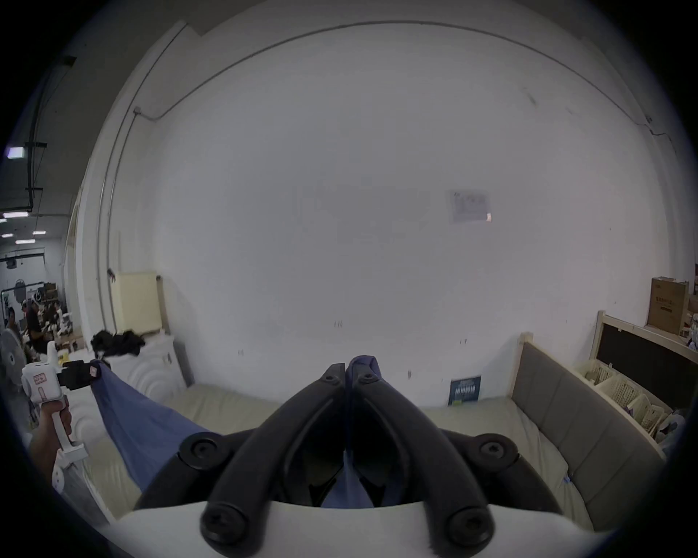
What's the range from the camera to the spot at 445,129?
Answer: 811 millimeters
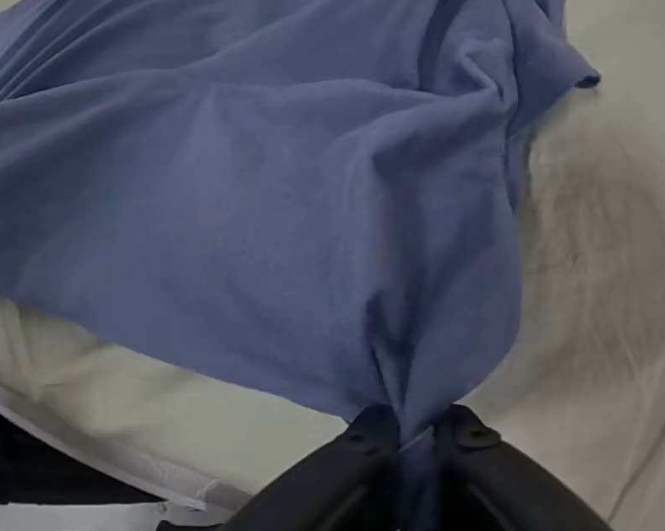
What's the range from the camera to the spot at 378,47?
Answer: 211 millimeters
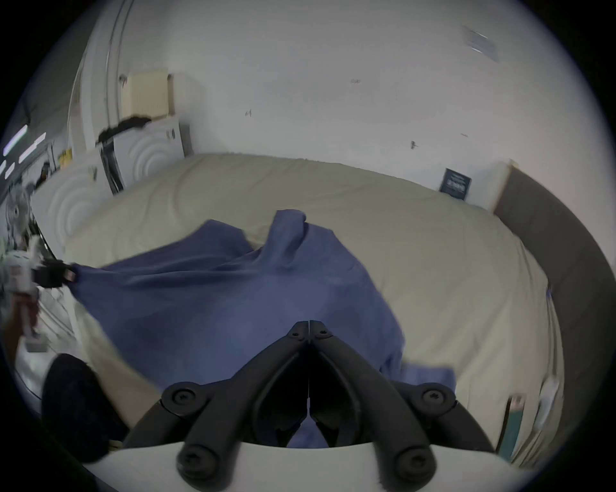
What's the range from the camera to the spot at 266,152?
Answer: 1054 millimeters
